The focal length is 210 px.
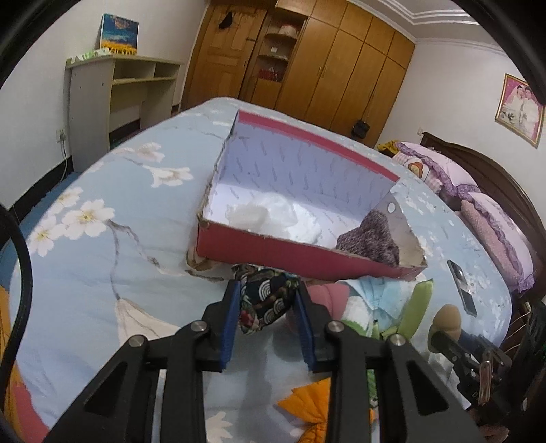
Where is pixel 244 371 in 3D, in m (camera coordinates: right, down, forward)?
(-0.014, 0.099, 0.126)

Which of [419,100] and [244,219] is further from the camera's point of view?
[419,100]

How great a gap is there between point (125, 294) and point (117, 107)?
1894 millimetres

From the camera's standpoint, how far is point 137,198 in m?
0.203

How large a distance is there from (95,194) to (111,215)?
0.182ft

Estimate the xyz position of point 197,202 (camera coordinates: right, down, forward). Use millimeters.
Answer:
(-75, -34, 225)

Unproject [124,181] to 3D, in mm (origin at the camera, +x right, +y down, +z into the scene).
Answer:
(-179, -67, 220)

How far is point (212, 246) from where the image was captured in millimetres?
172

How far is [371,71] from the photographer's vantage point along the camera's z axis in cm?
197.4

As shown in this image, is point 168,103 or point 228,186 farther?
point 168,103

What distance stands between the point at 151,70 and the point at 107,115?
1.909 ft

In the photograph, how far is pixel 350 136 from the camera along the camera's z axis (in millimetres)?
2645

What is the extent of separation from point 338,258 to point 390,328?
0.351ft

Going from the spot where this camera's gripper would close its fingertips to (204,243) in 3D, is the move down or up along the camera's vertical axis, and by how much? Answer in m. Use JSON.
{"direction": "up", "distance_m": 0.026}

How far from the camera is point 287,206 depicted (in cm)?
19.9

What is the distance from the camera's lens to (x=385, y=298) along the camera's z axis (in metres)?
0.182

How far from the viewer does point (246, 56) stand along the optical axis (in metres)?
2.260

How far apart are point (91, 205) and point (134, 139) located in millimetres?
243

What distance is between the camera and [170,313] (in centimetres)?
13.6

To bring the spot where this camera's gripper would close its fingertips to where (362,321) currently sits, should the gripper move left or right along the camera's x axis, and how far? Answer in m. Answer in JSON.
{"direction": "right", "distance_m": 0.077}

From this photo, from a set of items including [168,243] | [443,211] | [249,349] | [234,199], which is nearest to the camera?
[249,349]

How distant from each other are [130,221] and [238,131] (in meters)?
0.175

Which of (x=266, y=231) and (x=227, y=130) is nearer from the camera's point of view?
(x=266, y=231)

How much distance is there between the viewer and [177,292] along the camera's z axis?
15.0 centimetres

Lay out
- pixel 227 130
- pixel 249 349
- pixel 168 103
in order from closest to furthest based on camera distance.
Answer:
pixel 249 349
pixel 227 130
pixel 168 103

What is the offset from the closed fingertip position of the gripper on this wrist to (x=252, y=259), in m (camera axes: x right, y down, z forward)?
(-0.010, -0.012, 0.051)

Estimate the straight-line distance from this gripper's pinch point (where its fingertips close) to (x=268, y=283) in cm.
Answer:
1.7
